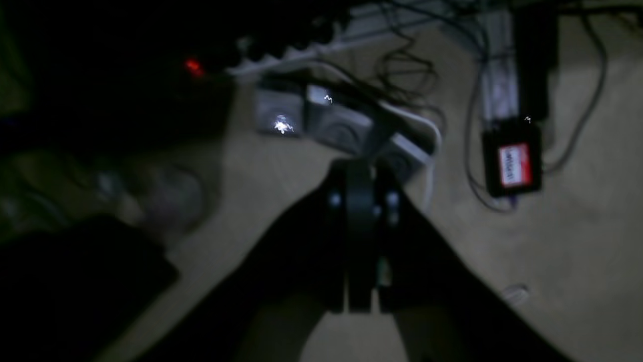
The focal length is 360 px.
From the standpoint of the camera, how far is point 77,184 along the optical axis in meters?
0.817

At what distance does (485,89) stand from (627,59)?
0.296 metres

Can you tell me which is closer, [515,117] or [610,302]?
[515,117]

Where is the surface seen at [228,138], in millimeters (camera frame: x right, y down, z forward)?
(-189, -86, 772)

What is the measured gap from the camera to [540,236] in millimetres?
777

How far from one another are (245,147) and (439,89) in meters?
0.404

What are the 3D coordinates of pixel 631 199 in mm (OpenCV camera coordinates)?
(666, 38, 713)

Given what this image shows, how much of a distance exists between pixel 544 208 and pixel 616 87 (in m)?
0.272

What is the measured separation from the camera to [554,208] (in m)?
0.750

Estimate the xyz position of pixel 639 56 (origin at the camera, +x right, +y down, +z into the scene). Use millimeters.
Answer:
(595, -235, 632)

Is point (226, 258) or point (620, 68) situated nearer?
point (620, 68)

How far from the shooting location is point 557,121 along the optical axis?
694 millimetres

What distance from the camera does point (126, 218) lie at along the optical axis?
2.676 ft

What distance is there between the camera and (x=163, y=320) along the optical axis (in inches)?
39.01

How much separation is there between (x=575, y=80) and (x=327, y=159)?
50.7 centimetres

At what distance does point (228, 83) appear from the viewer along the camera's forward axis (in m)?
0.712

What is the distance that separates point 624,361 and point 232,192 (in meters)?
1.072

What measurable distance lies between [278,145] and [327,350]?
0.558m

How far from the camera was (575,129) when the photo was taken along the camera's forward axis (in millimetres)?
692

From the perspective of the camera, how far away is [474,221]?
79.3cm
